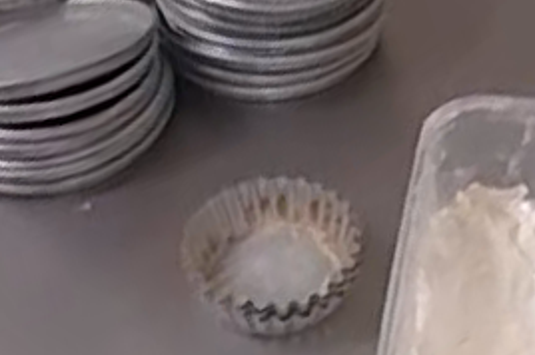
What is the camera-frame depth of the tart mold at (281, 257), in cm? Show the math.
Edge pixels: (180, 249), (362, 249)
True span parallel to the image plane ≈ 10.4 cm
Apparent span = 362 − 180 = 182 px
Focal length ≈ 1250 px
Depth = focal length × true span / apparent span = 1250 × 10.4 / 182 = 71.4 cm
